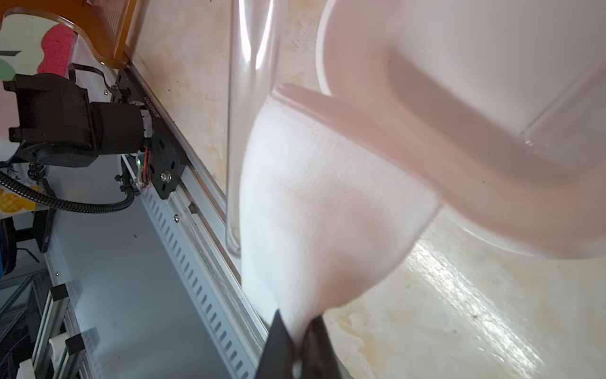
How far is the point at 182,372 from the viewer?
0.43 meters

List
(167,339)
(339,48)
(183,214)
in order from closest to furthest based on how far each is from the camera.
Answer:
(339,48), (183,214), (167,339)

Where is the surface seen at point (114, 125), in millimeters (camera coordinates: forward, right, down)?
(374, -229, -74)

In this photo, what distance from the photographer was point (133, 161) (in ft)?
1.41

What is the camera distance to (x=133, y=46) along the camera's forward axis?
43.2cm

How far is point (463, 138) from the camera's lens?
0.642 feet

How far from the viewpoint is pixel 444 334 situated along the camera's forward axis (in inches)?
8.84

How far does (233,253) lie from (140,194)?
0.658 feet

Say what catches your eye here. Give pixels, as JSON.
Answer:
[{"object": "tube", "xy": [255, 19]}, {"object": "white cloth", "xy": [329, 206]}]

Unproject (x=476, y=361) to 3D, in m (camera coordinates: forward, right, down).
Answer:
(0.215, 0.107, 0.097)

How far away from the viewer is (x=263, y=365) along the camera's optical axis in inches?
3.01

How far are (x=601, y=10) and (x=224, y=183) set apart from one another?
308 millimetres

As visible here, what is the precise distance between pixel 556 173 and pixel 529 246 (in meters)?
0.07

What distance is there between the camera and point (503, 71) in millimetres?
178

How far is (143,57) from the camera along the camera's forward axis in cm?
41.7

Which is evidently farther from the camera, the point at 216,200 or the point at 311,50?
the point at 216,200

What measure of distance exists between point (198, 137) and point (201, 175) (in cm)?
4.1

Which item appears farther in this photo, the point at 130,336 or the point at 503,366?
the point at 130,336
